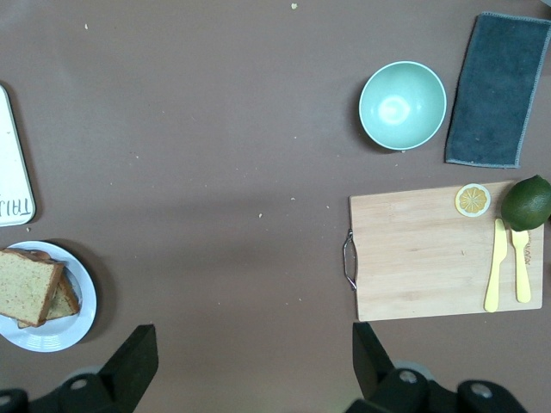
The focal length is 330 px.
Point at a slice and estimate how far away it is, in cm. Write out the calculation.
Pixel: (29, 279)
Opposite edges: (14, 318), (32, 256)
Size in pixels = √((32 − 14)² + (318 − 256)²) = 65 px
True size ≈ 11.4 cm
Depth = focal length × true size / size in pixels = 330 × 11.4 / 65 = 57.9 cm
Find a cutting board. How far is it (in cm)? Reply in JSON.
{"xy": [424, 258], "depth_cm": 59.3}
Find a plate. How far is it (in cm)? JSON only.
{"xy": [58, 335], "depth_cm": 64.9}
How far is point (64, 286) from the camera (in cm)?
62.2
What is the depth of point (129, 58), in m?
0.575
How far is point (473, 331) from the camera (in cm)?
62.2
